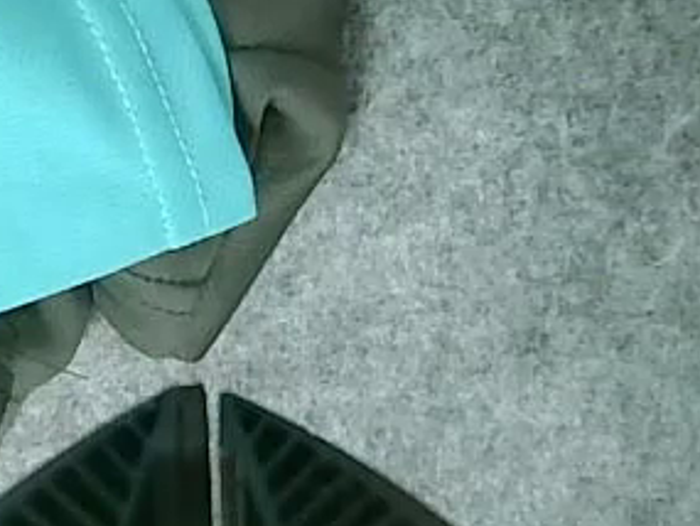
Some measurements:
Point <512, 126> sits 9.0 inches from the camera.
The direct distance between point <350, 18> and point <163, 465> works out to 5.0 inches.
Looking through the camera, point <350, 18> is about 8.8 inches away.
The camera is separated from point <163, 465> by 4.6 inches.
